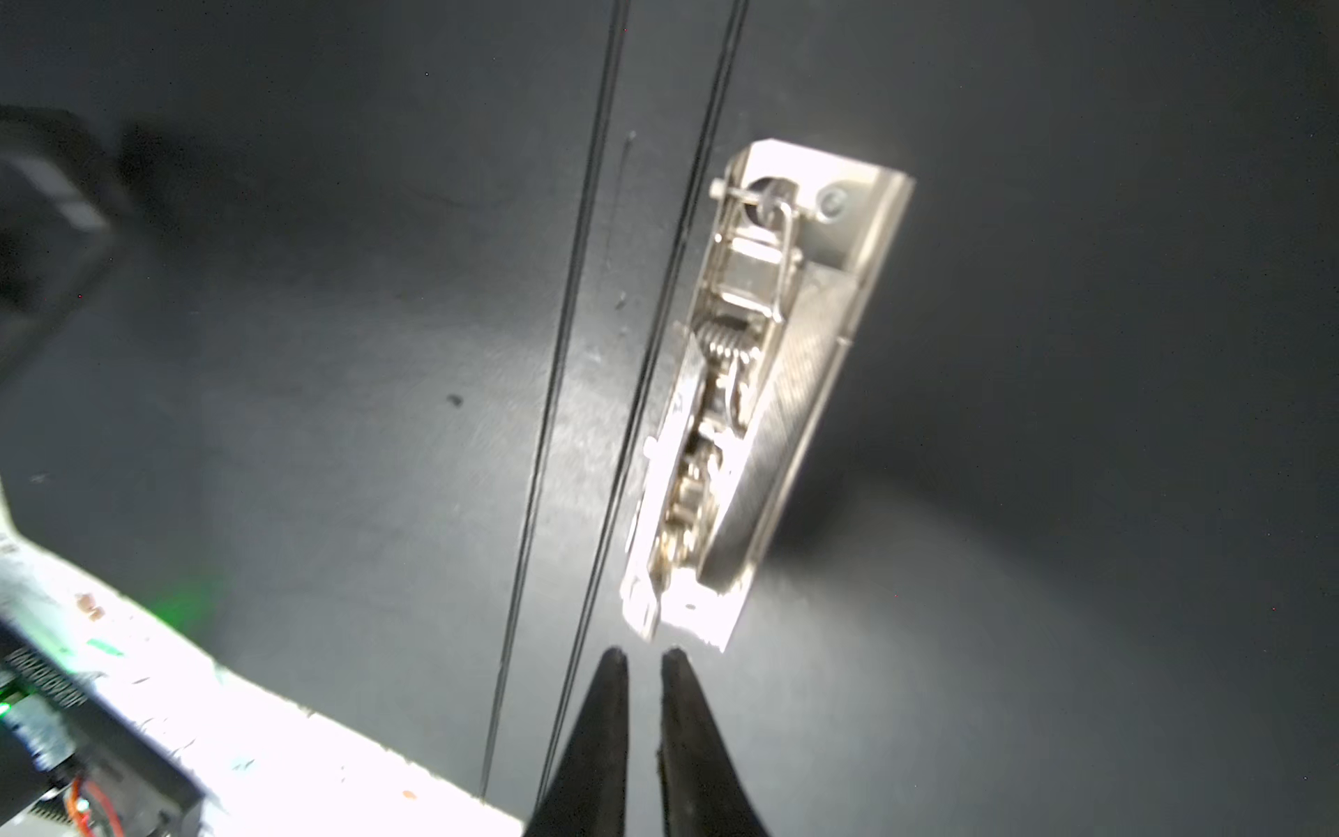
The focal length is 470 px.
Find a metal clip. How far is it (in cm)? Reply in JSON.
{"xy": [811, 207], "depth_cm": 8.3}
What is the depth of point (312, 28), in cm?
9.9
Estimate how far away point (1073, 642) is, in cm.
9.2
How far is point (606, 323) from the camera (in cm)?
10.0
